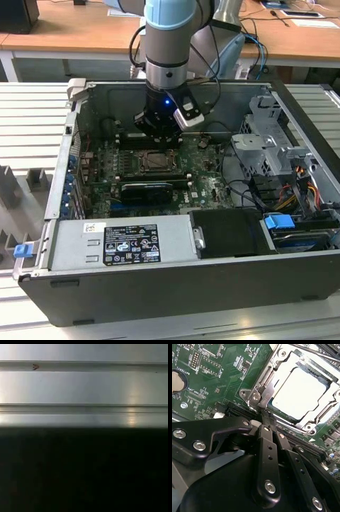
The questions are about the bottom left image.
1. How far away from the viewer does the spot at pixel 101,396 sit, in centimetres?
around 20.3 centimetres
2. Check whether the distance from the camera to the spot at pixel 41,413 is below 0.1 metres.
no
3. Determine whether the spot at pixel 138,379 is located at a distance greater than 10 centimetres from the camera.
yes
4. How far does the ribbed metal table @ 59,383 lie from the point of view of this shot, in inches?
around 7.8 inches
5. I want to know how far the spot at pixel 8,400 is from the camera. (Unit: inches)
around 7.5 inches
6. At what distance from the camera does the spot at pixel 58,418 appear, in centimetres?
around 18.6 centimetres
